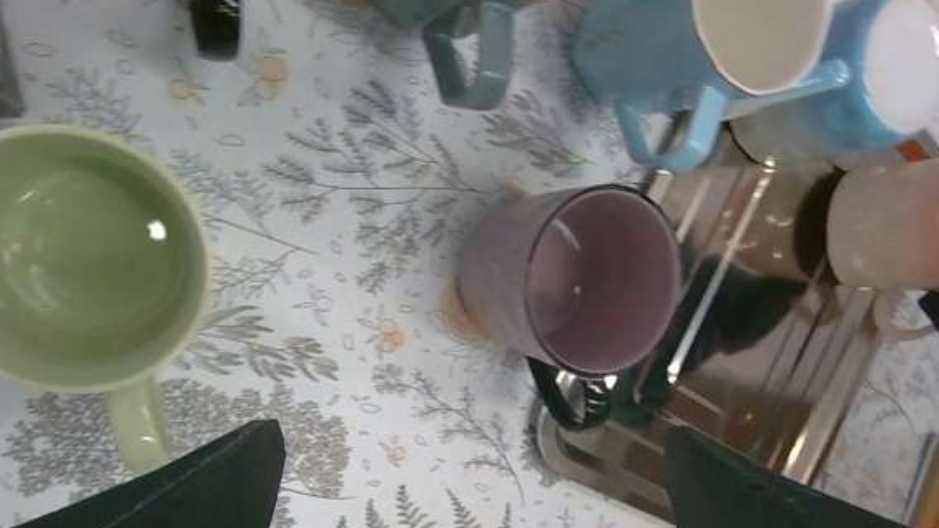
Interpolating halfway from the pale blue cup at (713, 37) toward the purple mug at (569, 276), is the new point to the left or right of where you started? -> left
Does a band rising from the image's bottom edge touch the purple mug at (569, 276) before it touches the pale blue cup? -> yes
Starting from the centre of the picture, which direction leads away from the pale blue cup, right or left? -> left
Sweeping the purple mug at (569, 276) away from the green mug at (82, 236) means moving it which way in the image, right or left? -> right
